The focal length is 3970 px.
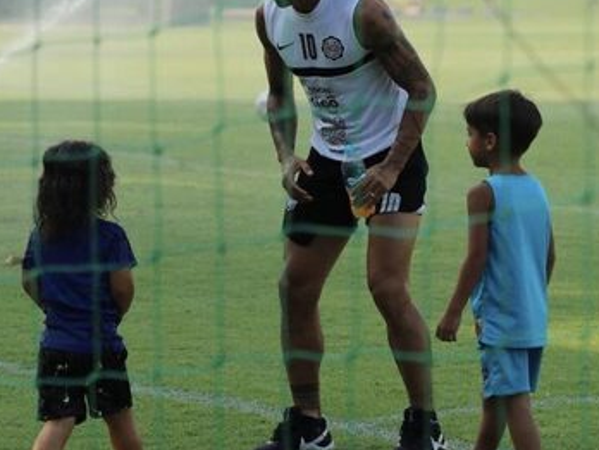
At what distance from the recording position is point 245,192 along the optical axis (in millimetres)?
28130

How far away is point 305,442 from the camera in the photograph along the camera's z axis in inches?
535

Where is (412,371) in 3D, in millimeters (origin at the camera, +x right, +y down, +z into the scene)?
(381, 494, 13407)

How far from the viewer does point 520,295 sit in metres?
12.1

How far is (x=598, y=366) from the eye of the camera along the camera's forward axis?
1623 cm

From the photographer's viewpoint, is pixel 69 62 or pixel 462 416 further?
pixel 69 62

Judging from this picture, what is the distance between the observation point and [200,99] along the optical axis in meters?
44.1

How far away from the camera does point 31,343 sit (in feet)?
57.1

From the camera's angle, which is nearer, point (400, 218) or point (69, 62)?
point (400, 218)

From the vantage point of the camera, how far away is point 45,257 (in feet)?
39.2

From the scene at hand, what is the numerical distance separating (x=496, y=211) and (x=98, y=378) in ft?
4.33

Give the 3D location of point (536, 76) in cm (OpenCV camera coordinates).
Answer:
(295, -184, 4933)

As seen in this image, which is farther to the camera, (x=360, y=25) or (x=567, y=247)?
(x=567, y=247)

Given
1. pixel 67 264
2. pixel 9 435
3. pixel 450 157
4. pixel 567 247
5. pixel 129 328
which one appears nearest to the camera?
pixel 67 264

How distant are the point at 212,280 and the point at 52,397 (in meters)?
9.00

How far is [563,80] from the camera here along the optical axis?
51923 millimetres

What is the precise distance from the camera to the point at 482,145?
12.4 m

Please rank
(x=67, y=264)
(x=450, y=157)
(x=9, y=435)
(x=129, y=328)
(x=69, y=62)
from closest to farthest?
(x=67, y=264)
(x=9, y=435)
(x=129, y=328)
(x=450, y=157)
(x=69, y=62)

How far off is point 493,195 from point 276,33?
71.5 inches

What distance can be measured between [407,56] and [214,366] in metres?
3.51

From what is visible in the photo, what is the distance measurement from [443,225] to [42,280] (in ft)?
40.2

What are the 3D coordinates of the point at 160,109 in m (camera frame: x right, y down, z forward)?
(-1.45, -1.21, 41.48)

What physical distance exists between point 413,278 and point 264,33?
7.67 meters
